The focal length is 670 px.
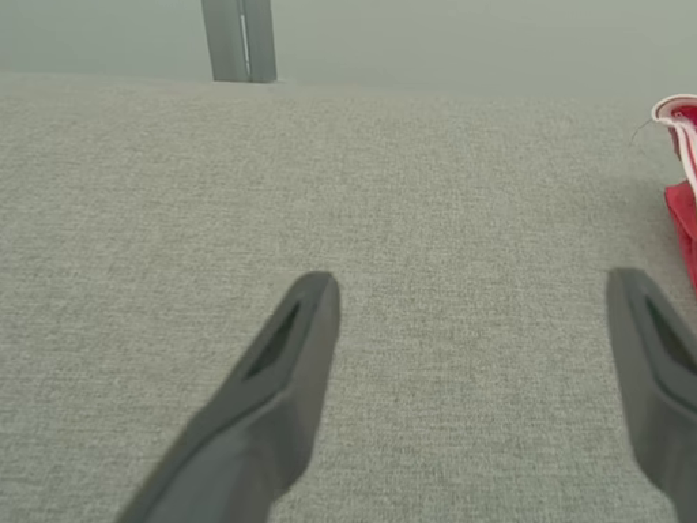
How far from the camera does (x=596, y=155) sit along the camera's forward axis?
1.230 feet

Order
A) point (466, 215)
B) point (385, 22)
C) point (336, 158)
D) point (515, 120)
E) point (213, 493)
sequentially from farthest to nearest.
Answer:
point (385, 22) → point (515, 120) → point (336, 158) → point (466, 215) → point (213, 493)

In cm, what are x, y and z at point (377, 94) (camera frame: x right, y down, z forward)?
(2.1, -11.4, 45.8)

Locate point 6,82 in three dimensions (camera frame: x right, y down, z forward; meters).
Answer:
(-0.224, -0.119, 0.474)

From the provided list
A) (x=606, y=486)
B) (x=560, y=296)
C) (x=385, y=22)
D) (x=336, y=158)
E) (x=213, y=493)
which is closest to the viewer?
(x=213, y=493)

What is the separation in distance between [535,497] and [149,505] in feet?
0.517

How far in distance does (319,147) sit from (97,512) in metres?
0.224

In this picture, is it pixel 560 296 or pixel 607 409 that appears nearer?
pixel 607 409

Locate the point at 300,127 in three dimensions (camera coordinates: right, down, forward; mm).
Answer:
(-27, -79, 402)

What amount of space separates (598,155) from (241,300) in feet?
0.741

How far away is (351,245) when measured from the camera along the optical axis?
299mm

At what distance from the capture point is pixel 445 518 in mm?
200

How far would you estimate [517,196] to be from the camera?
1.085 feet

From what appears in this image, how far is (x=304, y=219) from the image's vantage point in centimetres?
31.5

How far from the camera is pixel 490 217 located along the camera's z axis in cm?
31.6

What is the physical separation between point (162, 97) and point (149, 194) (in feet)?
0.435

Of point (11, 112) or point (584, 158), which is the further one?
point (11, 112)

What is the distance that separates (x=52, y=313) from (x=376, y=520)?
0.148 metres

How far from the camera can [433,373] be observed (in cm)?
24.1

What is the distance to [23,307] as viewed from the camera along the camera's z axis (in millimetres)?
274

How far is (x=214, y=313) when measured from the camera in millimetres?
268

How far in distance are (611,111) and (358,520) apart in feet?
1.129

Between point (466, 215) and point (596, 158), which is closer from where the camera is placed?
point (466, 215)
